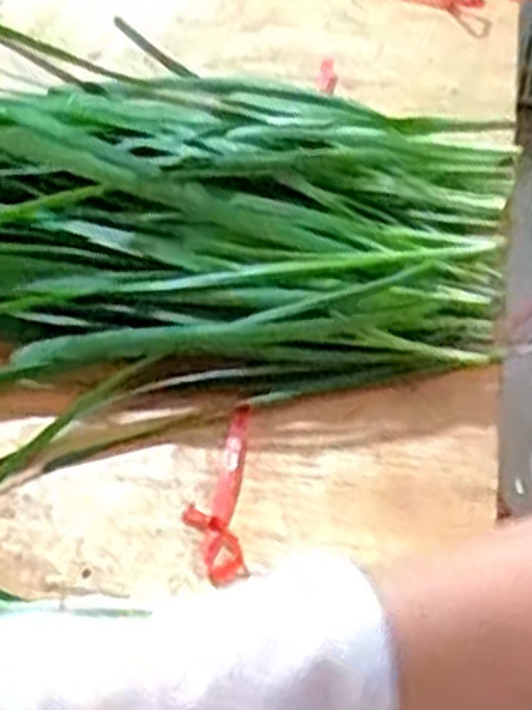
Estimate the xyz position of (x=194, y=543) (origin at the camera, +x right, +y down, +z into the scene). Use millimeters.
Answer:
(-30, 79, 445)

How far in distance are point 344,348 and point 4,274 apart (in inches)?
6.38

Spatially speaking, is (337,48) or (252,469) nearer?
(252,469)

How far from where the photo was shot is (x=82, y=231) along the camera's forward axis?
508 millimetres

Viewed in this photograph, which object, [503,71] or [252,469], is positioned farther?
[503,71]

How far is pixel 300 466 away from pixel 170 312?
90 mm

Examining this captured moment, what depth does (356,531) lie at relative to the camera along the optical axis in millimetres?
449

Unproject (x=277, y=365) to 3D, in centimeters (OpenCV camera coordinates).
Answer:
(0.5, 0.6, 48.5)

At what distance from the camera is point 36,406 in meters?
0.492

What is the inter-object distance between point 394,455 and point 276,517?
5.9 centimetres

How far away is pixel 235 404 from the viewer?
1.594 feet

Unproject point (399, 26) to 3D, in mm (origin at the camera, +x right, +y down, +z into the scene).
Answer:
(76, -184, 659)

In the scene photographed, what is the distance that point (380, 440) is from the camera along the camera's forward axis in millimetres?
476

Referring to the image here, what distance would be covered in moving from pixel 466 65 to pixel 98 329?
27.9 cm

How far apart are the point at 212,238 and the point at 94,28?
0.242 metres

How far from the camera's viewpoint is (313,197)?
504 millimetres

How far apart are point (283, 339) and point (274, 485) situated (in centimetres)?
6.4

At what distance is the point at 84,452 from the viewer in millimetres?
480

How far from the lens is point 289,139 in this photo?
525 mm

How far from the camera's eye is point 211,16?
26.63 inches

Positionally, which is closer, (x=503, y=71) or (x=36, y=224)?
(x=36, y=224)
